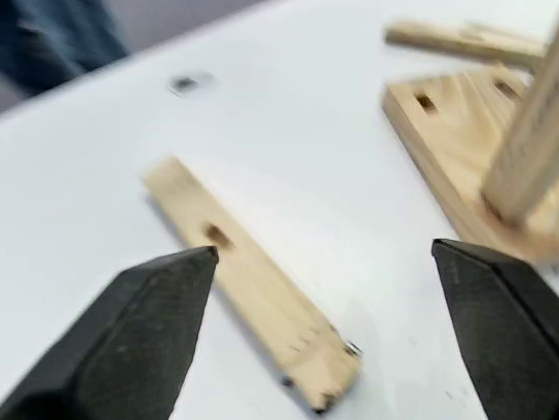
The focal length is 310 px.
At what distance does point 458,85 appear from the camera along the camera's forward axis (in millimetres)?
291

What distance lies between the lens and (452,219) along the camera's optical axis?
8.64 inches

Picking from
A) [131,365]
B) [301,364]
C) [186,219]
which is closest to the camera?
[131,365]

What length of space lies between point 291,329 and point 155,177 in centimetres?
16.1

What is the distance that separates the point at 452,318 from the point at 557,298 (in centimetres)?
3.1

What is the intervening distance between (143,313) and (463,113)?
0.968ft

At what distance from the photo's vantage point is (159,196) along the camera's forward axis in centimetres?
23.8

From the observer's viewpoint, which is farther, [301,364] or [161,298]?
[301,364]

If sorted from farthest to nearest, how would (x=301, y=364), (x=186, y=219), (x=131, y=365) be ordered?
(x=186, y=219) > (x=301, y=364) > (x=131, y=365)

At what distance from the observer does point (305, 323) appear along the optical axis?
160 mm

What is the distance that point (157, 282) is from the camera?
0.227 ft

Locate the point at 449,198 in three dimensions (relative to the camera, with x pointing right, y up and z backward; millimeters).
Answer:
(125, 9, -222)

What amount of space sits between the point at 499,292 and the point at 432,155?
20.2 centimetres

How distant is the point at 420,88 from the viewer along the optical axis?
11.48 inches

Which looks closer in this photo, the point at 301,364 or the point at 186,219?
the point at 301,364

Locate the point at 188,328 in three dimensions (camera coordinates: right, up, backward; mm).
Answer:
(-24, -32, -82)

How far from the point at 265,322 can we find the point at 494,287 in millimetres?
122

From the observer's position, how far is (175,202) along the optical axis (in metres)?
0.23

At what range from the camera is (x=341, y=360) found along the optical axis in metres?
0.15

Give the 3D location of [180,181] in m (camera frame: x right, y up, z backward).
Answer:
(-0.074, 0.021, -0.244)

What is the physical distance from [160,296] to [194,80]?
0.35 metres

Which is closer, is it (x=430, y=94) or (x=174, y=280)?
(x=174, y=280)

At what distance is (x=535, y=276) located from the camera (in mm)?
62
